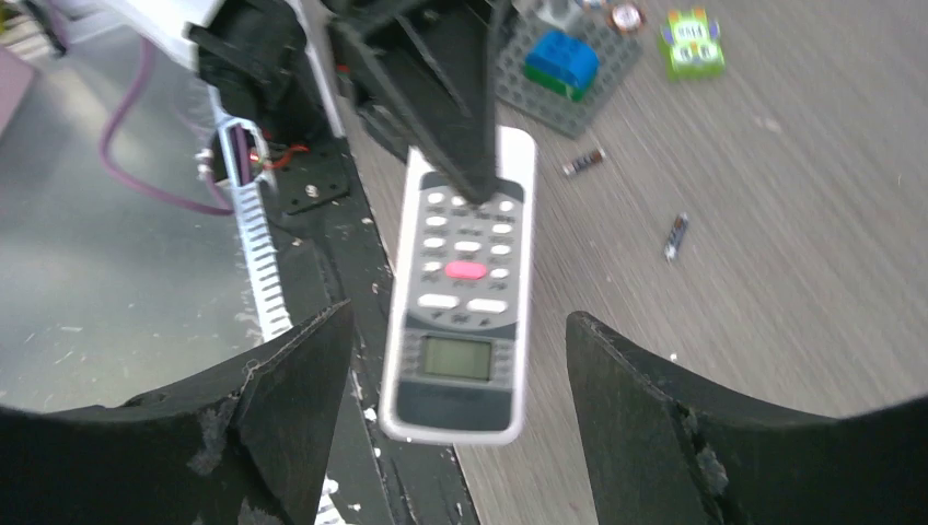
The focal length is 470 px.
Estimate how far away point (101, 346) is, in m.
0.441
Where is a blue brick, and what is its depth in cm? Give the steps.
Pixel: (561, 57)
Edges: (536, 44), (596, 73)
Apparent size = √((596 − 536)² + (73 − 44)²) = 67 px
Real size ≈ 6.2 cm
Depth = focal length × real size / apparent size = 470 × 6.2 / 67 = 43.5 cm
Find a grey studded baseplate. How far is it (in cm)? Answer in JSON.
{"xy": [568, 115], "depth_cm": 45.0}
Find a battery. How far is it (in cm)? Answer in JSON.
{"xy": [671, 251], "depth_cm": 39.7}
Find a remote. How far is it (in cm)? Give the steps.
Pixel: (452, 388)
Edges: (394, 282), (530, 288)
Apparent size = √((530 − 394)² + (288 − 282)²) = 136 px
Real size ≈ 5.3 cm
Depth = focal length × real size / apparent size = 470 × 5.3 / 136 = 18.3 cm
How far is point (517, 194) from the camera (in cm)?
19.7
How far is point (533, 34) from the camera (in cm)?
48.4
